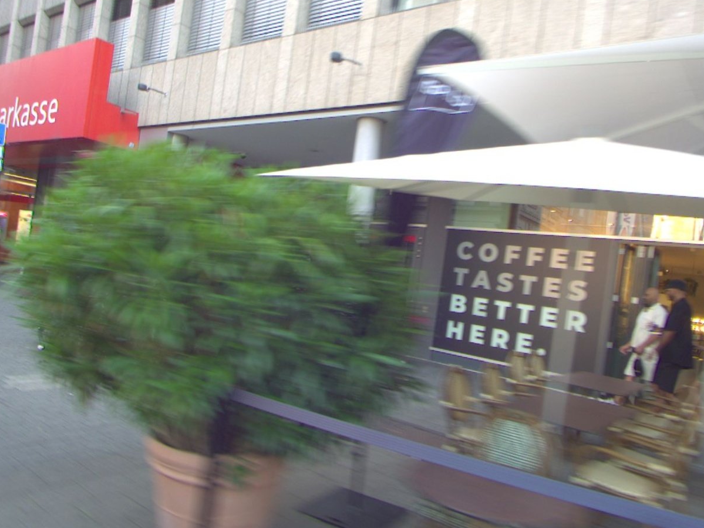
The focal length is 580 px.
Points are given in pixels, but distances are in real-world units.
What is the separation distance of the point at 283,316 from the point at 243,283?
0.73 ft

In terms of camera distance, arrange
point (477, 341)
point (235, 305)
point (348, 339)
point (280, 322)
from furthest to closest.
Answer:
point (477, 341) → point (348, 339) → point (280, 322) → point (235, 305)

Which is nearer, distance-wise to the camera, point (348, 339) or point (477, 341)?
point (348, 339)

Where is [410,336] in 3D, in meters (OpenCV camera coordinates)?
(0.30, 0.36, 2.96)

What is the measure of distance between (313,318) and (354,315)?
9.3 inches

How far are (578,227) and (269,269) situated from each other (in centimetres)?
169

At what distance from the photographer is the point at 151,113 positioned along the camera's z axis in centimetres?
1236

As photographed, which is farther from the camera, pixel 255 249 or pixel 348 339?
pixel 348 339

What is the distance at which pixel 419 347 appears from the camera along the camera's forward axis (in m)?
2.70

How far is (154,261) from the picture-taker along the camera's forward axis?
2172 mm

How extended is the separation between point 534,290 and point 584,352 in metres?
1.30

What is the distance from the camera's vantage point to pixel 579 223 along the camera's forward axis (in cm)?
303

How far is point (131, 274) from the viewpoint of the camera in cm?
209

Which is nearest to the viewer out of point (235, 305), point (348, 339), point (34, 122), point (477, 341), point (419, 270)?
point (235, 305)

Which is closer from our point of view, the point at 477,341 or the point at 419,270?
the point at 419,270

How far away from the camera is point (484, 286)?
10.9 metres

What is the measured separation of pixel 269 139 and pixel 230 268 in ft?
31.3

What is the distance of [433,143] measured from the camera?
4.01 meters

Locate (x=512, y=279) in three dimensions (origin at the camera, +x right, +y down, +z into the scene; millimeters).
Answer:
(2913, 283, 10623)

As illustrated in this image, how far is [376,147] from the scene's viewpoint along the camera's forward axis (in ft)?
29.8

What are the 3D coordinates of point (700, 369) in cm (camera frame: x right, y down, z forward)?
(420, 123, 708)

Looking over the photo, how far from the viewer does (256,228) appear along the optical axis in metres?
2.43

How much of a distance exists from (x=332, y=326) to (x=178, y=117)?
1049cm
